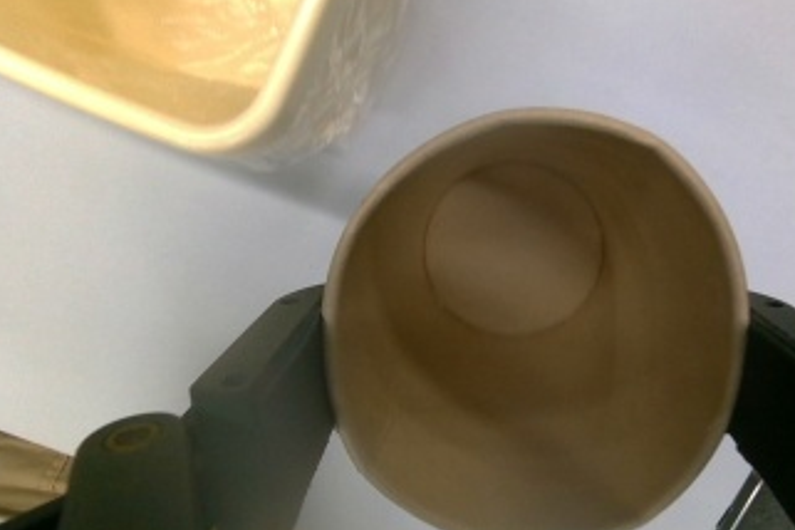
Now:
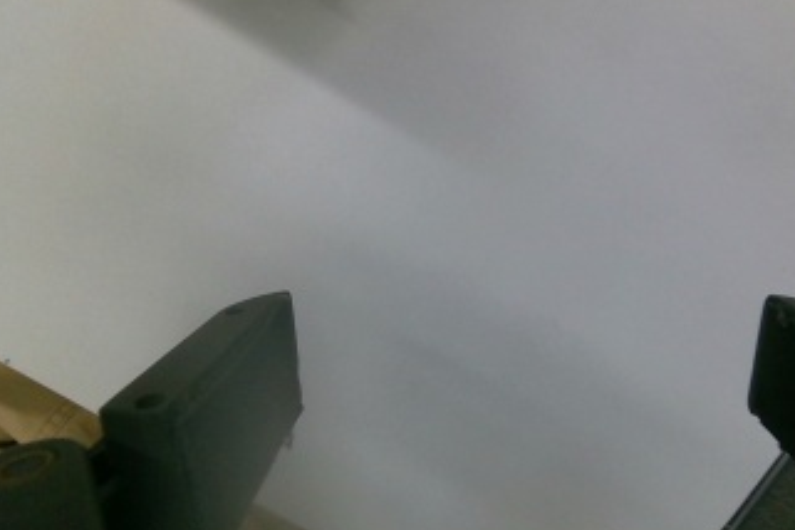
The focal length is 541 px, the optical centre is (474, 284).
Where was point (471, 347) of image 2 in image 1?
hidden
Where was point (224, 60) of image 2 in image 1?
[240, 208]
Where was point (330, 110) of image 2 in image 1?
[334, 233]
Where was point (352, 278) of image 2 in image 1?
hidden
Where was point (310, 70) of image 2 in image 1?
[312, 204]
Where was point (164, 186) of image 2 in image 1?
[209, 315]
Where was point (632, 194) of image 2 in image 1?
hidden
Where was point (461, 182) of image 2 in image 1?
hidden
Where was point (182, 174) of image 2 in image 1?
[222, 304]
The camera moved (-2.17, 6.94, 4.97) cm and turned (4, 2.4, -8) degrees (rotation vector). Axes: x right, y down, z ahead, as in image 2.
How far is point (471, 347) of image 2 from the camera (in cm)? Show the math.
Match in image 1: hidden, so can't triangulate
Depth by eye ≈ 30.6 cm
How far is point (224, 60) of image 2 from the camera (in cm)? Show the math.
Match in image 1: (240, 208)
Lens distortion: small
Without the rotation = (240, 208) rotated by (-4, -2.4, 8) degrees = (225, 211)
Shift in y = 211 - 60 = 151 px
Pixels from centre = 211 - 284 = -73 px
Depth = (focal length × move down - pixels from centre × move ahead) / shift = (541 × 6.94 - (-73) × 4.97) / 151 = (3754.54 - (-362.81)) / 151 = 4117.35 / 151 = 27.3 cm
